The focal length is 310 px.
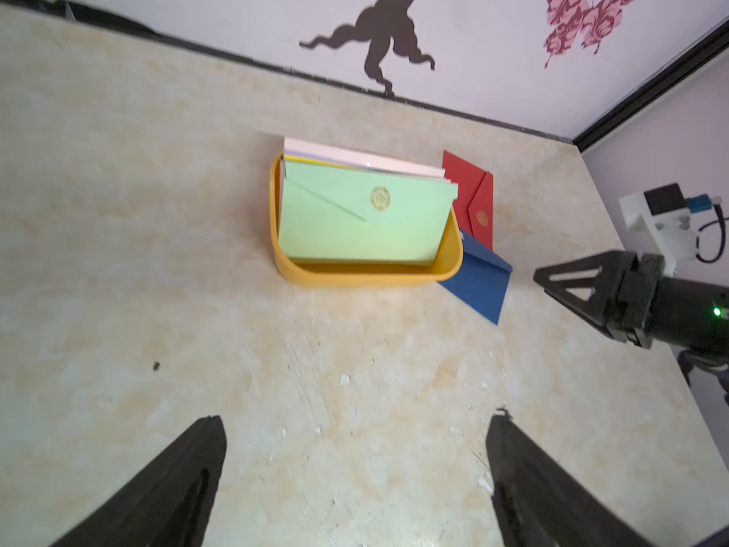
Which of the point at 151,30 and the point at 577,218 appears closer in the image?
the point at 151,30

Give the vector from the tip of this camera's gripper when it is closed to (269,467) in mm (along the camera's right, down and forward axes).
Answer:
(-87, 129, 201)

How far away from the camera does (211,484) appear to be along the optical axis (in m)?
0.09

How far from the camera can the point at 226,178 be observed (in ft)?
1.24

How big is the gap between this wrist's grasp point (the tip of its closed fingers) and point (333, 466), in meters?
0.27

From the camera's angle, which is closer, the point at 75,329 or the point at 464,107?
the point at 75,329

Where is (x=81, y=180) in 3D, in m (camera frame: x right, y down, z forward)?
(-0.307, -0.094, 0.310)

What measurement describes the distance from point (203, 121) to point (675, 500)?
85.0cm

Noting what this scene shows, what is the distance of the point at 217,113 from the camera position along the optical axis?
1.324ft

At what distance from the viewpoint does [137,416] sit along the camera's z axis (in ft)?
0.88

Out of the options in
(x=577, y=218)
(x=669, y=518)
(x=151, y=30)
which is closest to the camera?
(x=151, y=30)

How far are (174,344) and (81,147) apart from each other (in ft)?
0.78

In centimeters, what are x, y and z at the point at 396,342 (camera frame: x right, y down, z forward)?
(4.0, 8.2, 39.7)

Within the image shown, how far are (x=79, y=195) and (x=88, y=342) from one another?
15.0 cm

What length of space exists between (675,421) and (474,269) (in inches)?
17.02

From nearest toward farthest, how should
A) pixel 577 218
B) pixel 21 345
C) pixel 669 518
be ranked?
pixel 21 345, pixel 669 518, pixel 577 218

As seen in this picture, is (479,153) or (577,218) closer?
(479,153)

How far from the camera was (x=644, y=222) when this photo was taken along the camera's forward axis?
31.8 cm

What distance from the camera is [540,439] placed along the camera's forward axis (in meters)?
0.43

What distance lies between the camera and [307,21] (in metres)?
0.46

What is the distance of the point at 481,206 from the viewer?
0.55 meters

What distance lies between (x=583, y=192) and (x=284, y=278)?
70.2 cm

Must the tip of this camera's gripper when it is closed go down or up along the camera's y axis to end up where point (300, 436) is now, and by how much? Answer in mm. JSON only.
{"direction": "down", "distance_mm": 109}

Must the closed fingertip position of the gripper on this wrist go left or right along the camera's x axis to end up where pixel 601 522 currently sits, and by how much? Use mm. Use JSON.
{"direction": "right", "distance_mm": 50}

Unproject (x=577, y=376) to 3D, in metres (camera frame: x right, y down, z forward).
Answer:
(0.332, 0.150, 0.501)

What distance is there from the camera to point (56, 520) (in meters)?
0.23

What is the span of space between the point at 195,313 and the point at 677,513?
71.8 cm
